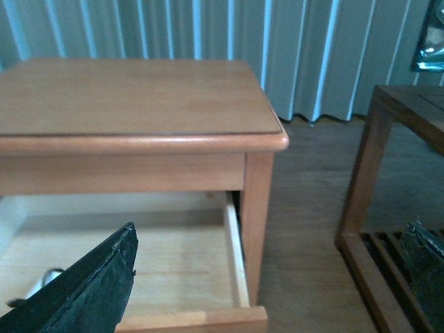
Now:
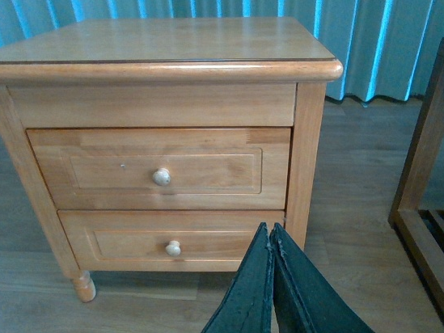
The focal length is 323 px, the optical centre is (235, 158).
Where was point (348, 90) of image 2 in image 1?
[296, 110]
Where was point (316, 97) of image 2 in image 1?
[264, 164]
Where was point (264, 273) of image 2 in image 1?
on the gripper
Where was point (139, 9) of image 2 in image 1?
[85, 31]
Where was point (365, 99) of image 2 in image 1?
[311, 118]
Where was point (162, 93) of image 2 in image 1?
[116, 163]
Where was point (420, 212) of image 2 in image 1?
[361, 235]
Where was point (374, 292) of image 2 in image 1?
[322, 317]
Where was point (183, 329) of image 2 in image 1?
out of view
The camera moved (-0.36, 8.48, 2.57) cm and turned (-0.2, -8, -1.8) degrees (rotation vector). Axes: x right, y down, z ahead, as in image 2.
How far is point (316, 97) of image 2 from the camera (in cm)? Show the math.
In image 1: (264, 164)
Lens distortion: small
With the camera's turn undone = (264, 164) rotated by (0.2, 8, 1.8) degrees = (310, 165)
Shift in y = 165 - 97 = 68 px
Pixels from centre = 165 - 158 = 7 px
Depth = (focal length * move down - pixels from centre * move ahead) / shift = (323 * 8.48 - 7 * 2.57) / 68 = (2739.04 - 17.99) / 68 = 2721.05 / 68 = 40.0 cm
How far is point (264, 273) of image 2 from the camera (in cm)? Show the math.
In image 1: it moves with the camera, so can't triangulate
Depth: about 7.5 cm
